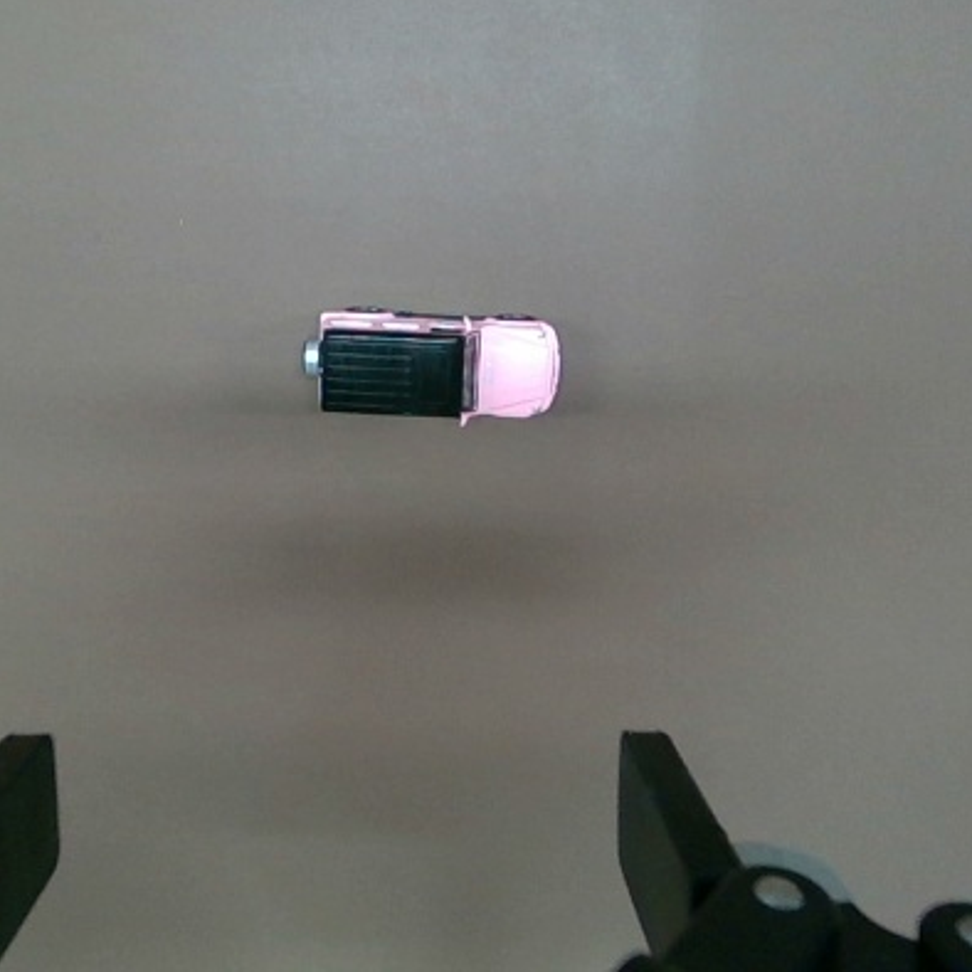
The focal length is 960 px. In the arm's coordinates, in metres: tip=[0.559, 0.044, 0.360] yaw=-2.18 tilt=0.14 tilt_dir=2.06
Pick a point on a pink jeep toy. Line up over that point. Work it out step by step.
Pink jeep toy: pixel (378, 361)
Spot straight below the gripper: (421, 377)
Error right in the image ≈ -0.021 m
Error up in the image ≈ 0.009 m
Image right, in the arm's axes = (cos(yaw), sin(yaw)) = (cos(-2.18), sin(-2.18)) = (-0.572, -0.820)
Image up, in the arm's axes = (-sin(yaw), cos(yaw)) = (0.820, -0.572)
Move = error right * image right + error up * image up = -0.021 * (-0.572, -0.820) + 0.009 * (0.820, -0.572) = (0.019, 0.012) m
Goal = tip + move = (0.559, 0.044) + (0.019, 0.012) = (0.578, 0.056) m
Length of the move = sqrt(0.019^2 + 0.012^2) = 0.022 m
Lined up before the move (within 0.02 m)? 0.022 >= 0.02, so no
